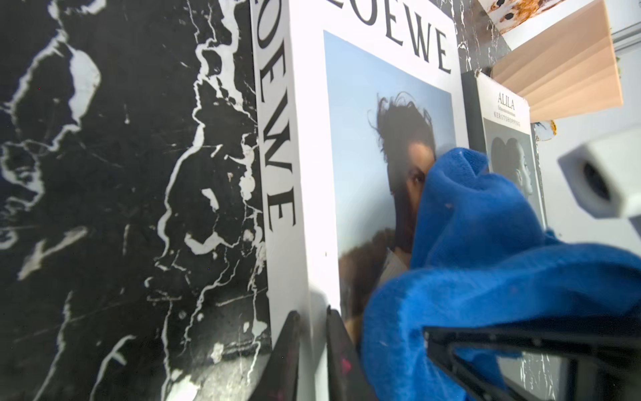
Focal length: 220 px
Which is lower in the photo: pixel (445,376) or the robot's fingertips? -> Pixel (445,376).
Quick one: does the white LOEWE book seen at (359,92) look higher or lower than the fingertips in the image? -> Higher.
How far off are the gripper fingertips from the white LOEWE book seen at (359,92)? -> 116 millimeters.
